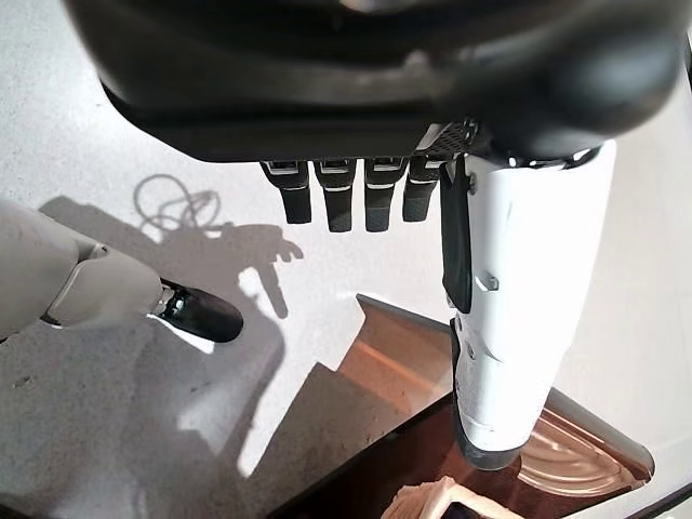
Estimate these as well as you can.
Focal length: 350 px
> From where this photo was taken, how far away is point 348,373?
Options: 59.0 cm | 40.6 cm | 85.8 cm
59.0 cm
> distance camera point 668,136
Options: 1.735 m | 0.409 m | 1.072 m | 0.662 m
1.072 m
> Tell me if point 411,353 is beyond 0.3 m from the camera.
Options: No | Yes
Yes
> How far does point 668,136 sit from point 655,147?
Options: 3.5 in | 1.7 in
3.5 in
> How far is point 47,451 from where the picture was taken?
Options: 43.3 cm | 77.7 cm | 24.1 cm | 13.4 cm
43.3 cm
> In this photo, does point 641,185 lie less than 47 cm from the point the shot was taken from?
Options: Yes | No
No
